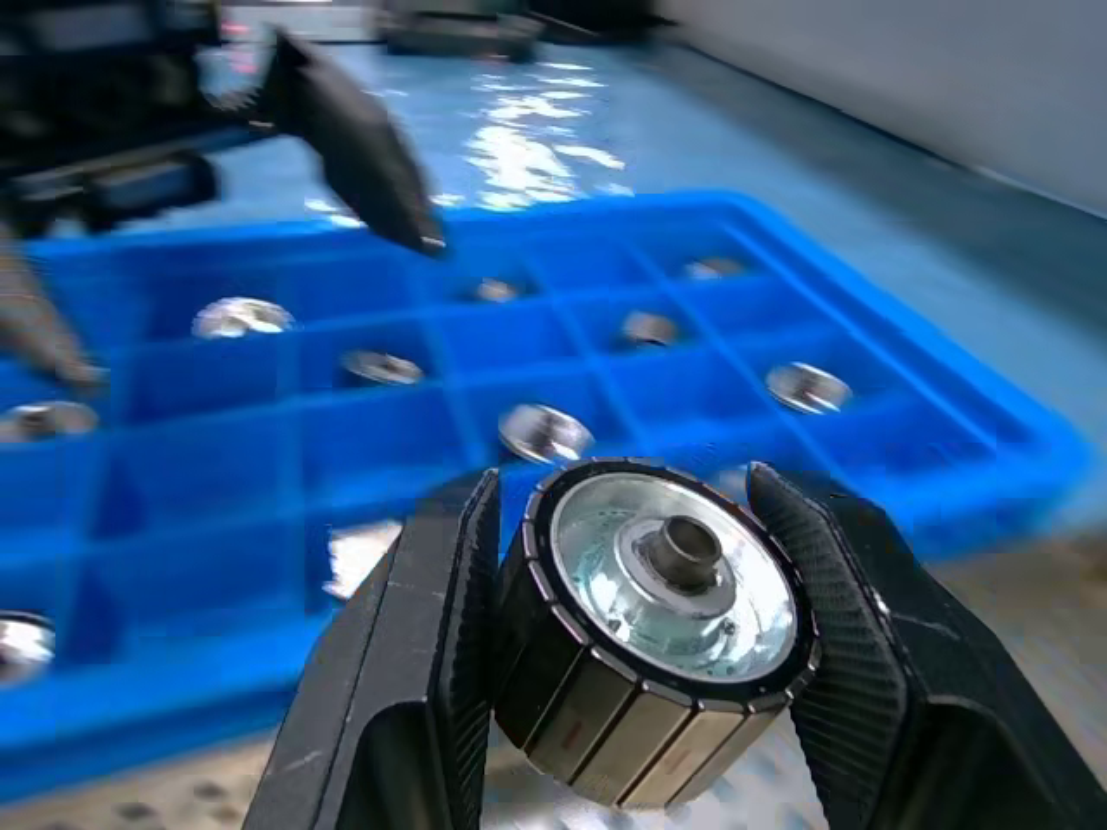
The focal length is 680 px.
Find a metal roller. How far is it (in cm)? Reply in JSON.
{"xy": [654, 626], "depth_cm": 7.2}
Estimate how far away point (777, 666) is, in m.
0.07
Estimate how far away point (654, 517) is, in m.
0.08
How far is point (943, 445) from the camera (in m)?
0.23
